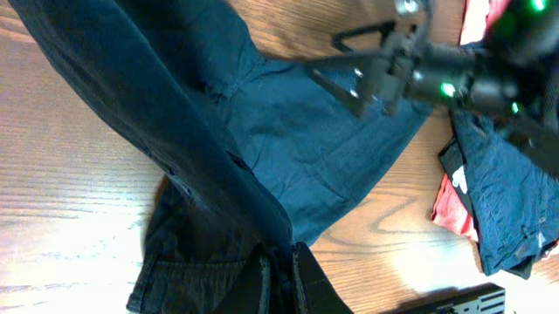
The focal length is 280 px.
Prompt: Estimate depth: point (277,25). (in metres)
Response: About 0.383 metres from the camera.

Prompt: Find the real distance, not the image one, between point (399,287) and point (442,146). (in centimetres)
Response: Somewhere around 27.2 centimetres.

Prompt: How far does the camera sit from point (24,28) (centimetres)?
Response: Close to 27.7 centimetres.

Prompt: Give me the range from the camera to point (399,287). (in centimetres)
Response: About 50.6 centimetres.

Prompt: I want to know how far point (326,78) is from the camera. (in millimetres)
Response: Close to 285 millimetres.

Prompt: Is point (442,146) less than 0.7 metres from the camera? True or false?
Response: true

